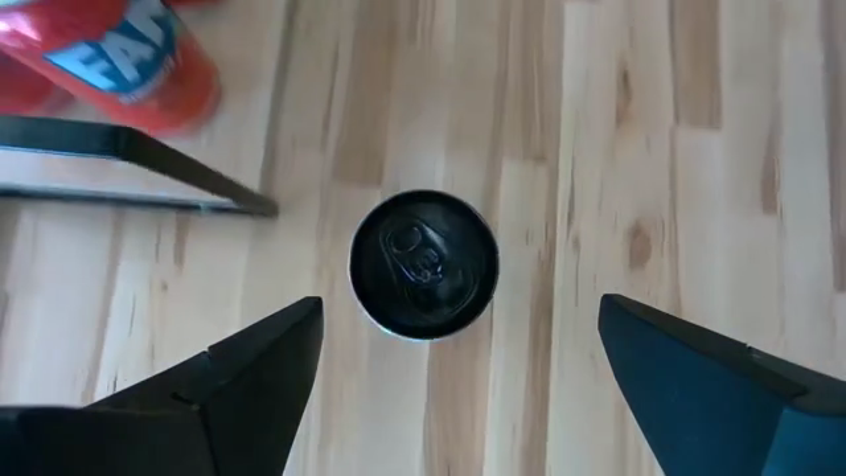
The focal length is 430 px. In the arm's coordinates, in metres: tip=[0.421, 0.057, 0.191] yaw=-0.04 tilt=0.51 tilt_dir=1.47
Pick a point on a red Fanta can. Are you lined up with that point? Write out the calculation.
Red Fanta can: at (113, 48)
Spot straight below the gripper: (432, 314)
Gap right in the image ≈ -0.142 m
Gap up in the image ≈ 0.110 m
Image right, in the arm's axes = (cos(yaw), sin(yaw)) = (cos(-0.04), sin(-0.04)) = (0.999, -0.040)
Image up, in the arm's axes = (-sin(yaw), cos(yaw)) = (0.040, 0.999)
Move = gap right × image right + gap up × image up = -0.142 × (0.999, -0.040) + 0.110 × (0.040, 0.999) = (-0.137, 0.116) m
Goal = tip + move = (0.421, 0.057) + (-0.137, 0.116) = (0.284, 0.173) m
Distance to move = √((-0.137)² + 0.116²) = 0.180 m
Lined up (within 0.02 m)? 0.180 ≥ 0.02, so no
